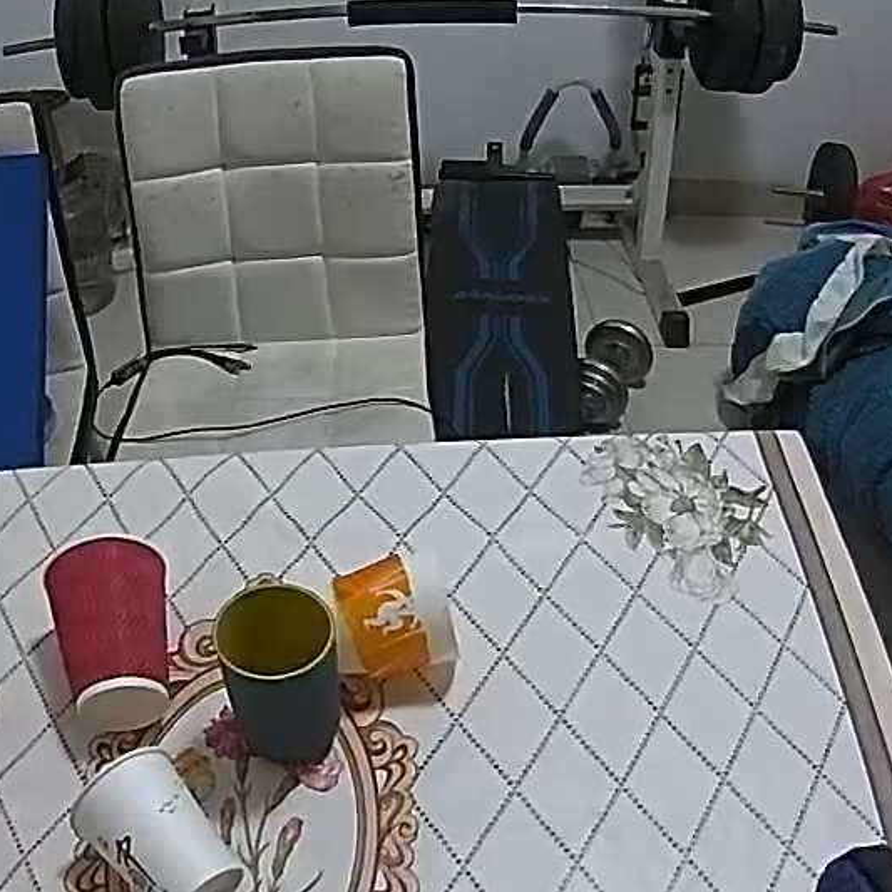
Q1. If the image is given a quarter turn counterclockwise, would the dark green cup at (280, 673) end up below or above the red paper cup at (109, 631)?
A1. Above

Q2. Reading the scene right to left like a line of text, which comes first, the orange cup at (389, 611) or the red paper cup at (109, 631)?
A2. The orange cup

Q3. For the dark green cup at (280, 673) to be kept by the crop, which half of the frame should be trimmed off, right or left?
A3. Right

